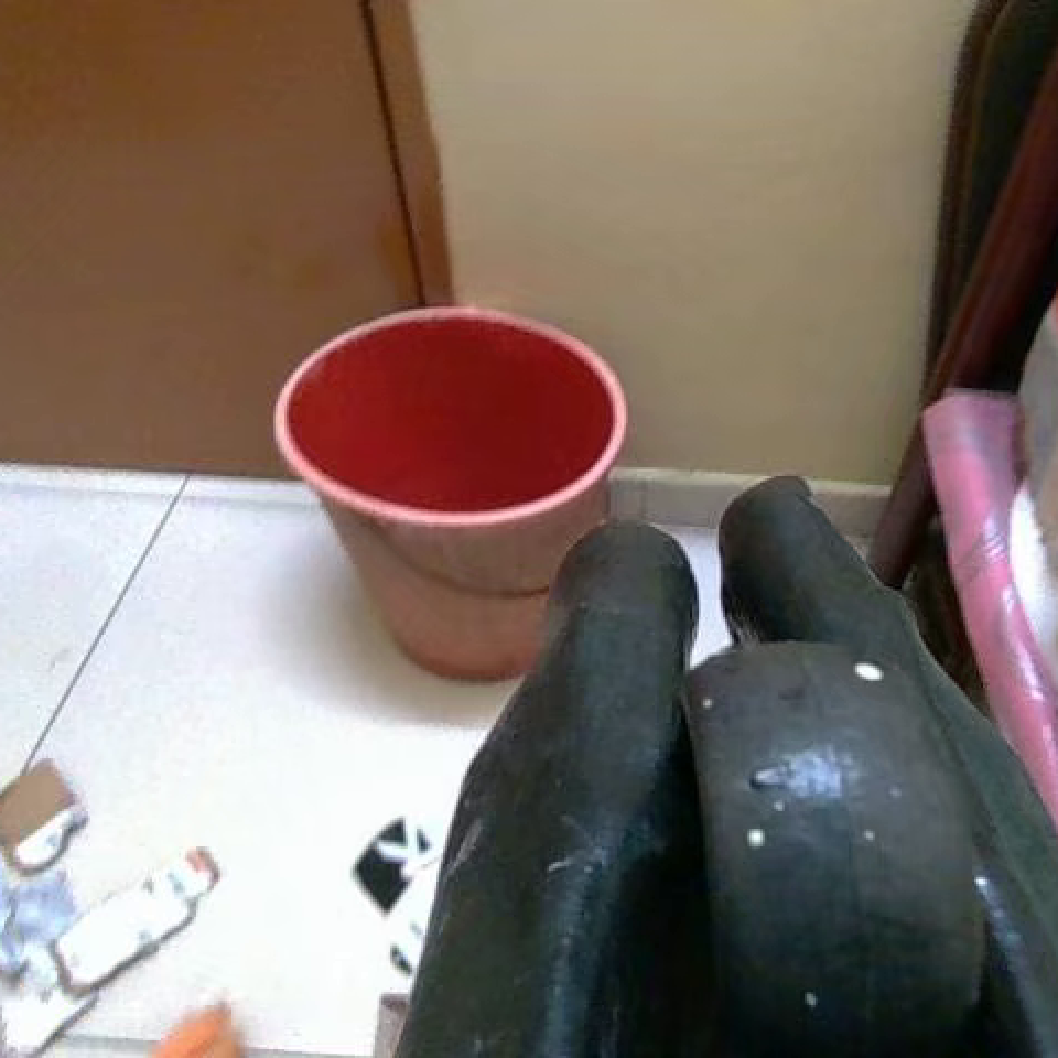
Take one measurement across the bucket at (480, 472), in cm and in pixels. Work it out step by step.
Actual span ≈ 26.9 cm
Edge pixels: (348, 553), (621, 388)
Span in the image = √((621 - 348)² + (553 - 388)²) = 319 px
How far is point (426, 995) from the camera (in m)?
0.063
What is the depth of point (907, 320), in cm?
83.1
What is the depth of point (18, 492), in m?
1.046
